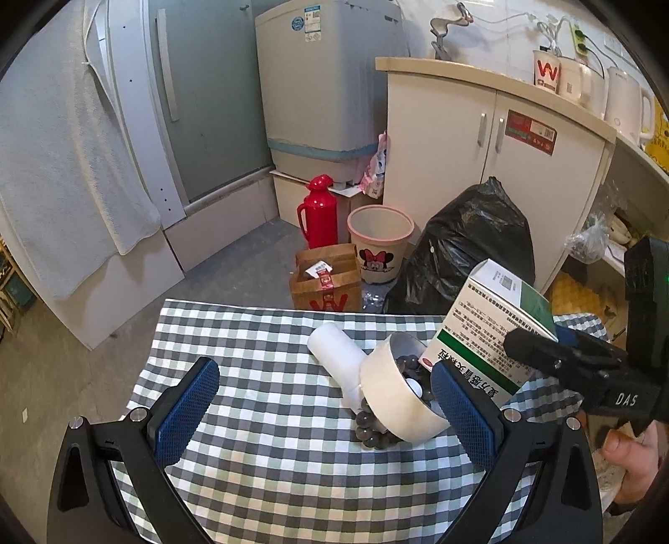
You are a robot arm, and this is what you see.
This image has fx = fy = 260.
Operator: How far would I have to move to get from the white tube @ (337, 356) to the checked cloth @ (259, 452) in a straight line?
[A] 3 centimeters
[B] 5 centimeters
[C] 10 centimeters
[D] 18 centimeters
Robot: C
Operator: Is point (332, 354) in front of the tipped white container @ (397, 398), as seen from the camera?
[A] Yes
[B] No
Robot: B
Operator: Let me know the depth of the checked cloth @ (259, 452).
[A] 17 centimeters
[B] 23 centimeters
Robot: A
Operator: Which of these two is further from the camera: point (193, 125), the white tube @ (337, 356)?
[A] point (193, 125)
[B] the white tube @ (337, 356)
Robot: A
